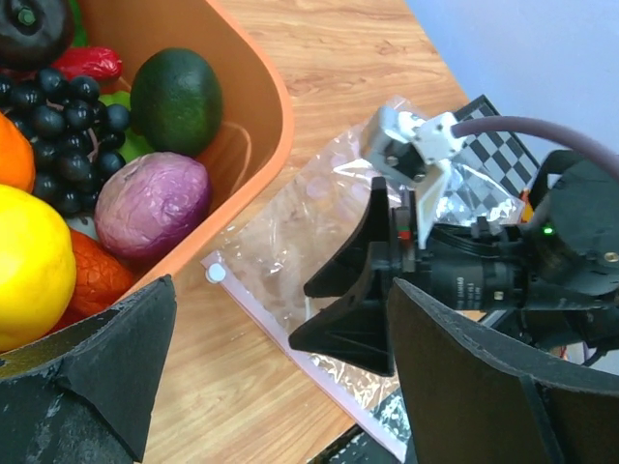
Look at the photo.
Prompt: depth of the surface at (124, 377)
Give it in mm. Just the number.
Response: 97

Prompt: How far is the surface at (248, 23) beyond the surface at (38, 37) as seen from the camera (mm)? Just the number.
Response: 314

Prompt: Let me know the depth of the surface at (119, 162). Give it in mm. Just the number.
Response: 265

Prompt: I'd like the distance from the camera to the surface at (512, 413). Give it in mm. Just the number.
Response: 70

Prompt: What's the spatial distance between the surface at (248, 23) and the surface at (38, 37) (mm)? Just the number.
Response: 360

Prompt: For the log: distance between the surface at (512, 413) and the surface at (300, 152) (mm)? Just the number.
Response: 442

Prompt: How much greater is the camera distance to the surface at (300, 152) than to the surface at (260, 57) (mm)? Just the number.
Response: 234

